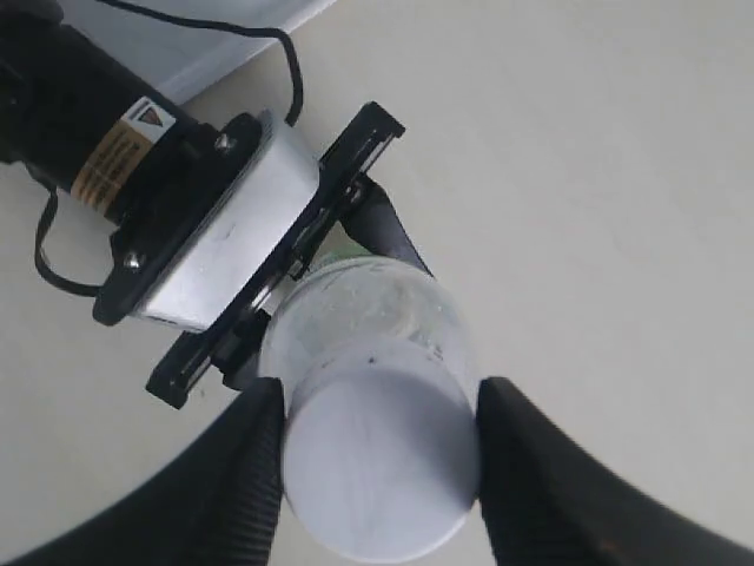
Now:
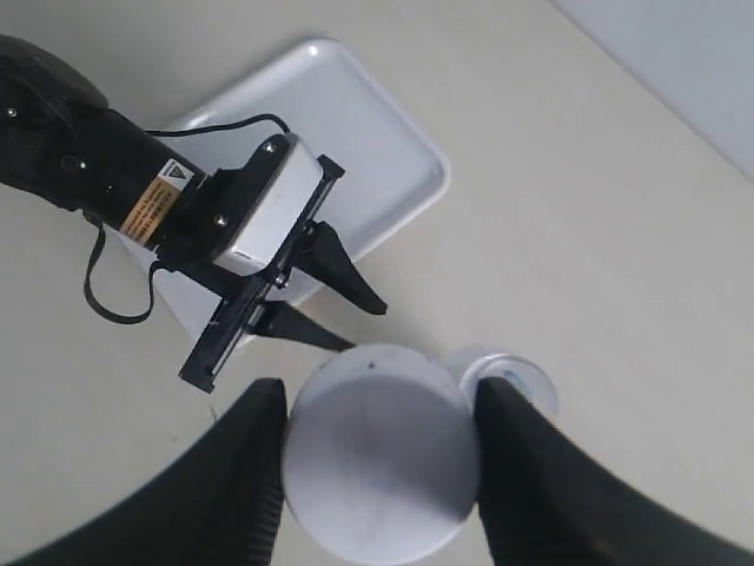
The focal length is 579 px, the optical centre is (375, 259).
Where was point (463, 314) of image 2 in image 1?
[399, 154]
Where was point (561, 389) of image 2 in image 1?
[511, 263]
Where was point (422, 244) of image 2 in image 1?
[353, 46]
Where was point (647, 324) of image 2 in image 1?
[635, 188]
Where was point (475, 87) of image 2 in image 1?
out of view
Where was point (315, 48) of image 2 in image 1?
out of view
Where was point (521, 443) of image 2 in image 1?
on the gripper
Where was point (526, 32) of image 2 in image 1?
out of view
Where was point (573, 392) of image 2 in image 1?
[525, 267]
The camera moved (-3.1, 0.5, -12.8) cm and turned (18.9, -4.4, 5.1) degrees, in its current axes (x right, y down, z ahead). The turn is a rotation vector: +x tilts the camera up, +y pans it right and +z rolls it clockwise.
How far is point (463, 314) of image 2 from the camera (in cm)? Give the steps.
In image 1: (399, 154)
Lens distortion: small
With the camera's turn undone = (399, 154) rotated by (-18.9, 4.4, -5.1) degrees = (443, 343)
Parallax in y = 343 − 314 = 29 px
Pixels from centre = 343 − 259 = 84 px
Depth = (focal length × move down − pixels from centre × move ahead) ÷ parallax = (579 × 0.5 − 84 × (-12.8)) ÷ 29 = (289.5 − (-1075.2)) ÷ 29 = 1364.7 ÷ 29 = 47.1 cm
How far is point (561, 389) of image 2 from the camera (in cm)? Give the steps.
In image 1: (511, 263)
Lens distortion: small
With the camera's turn undone = (511, 263) rotated by (-18.9, 4.4, -5.1) degrees = (577, 448)
Parallax in y = 448 − 389 = 59 px
Pixels from centre = 448 − 259 = 189 px
Depth = (focal length × move down − pixels from centre × move ahead) ÷ parallax = (579 × 0.5 − 189 × (-12.8)) ÷ 59 = (289.5 − (-2419.2)) ÷ 59 = 2708.7 ÷ 59 = 45.9 cm
